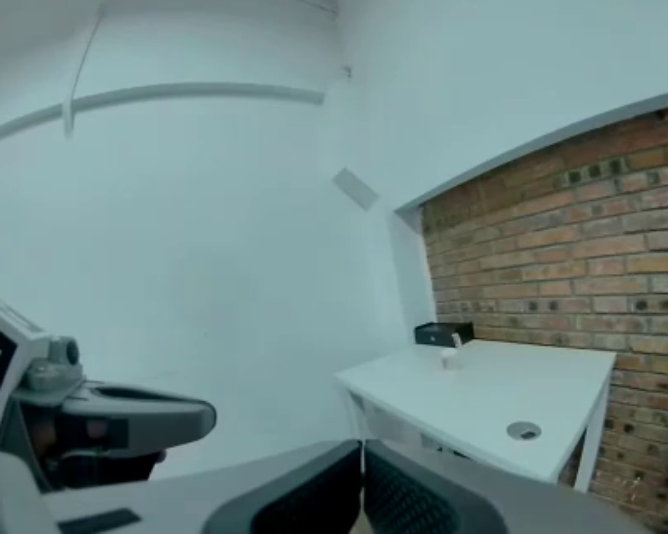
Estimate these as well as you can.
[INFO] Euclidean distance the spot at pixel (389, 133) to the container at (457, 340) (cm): 98.0
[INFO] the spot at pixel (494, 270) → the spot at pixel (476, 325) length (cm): 25.6
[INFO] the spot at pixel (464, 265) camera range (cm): 101.0
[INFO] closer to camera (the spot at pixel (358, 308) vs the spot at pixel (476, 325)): spot at pixel (476, 325)
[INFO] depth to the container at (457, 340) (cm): 89.6
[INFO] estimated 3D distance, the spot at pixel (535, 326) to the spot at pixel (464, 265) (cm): 39.8
